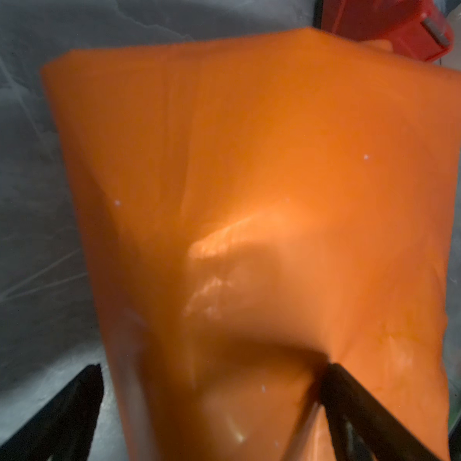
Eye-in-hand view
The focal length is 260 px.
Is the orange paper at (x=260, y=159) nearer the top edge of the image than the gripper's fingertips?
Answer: yes
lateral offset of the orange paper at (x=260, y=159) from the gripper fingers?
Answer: right: 0.012 metres
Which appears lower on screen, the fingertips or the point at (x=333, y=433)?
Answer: the point at (x=333, y=433)
